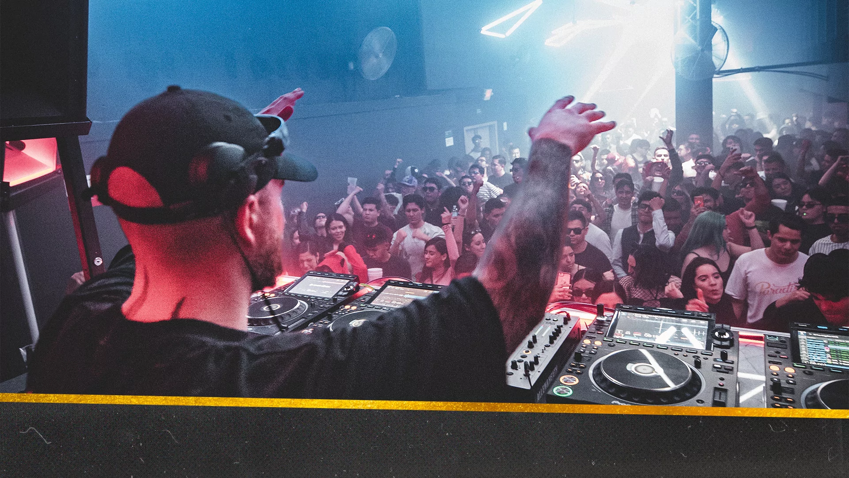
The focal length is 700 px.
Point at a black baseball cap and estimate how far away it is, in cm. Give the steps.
Pixel: (177, 152)
Opposite edges: (92, 175), (287, 136)
Apparent size = sqrt((287 - 92)**2 + (175 - 136)**2) = 199 px
Real size ~ 24.3 cm
Depth = focal length * real size / apparent size = 700 * 24.3 / 199 = 85.5 cm
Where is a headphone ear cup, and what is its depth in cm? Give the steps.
Pixel: (223, 175)
Opposite edges: (213, 143), (230, 207)
Apparent size = sqrt((230 - 213)**2 + (207 - 143)**2) = 66 px
Real size ~ 8.1 cm
Depth = focal length * real size / apparent size = 700 * 8.1 / 66 = 85.9 cm
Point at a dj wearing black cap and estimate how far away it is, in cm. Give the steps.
Pixel: (235, 252)
Opposite edges: (61, 304), (553, 274)
Apparent size = sqrt((553 - 61)**2 + (304 - 274)**2) = 493 px
Real size ~ 60.6 cm
Depth = focal length * real size / apparent size = 700 * 60.6 / 493 = 86.0 cm
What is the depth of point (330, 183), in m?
1.104
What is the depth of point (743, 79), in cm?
92.2
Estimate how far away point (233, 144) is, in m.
0.847
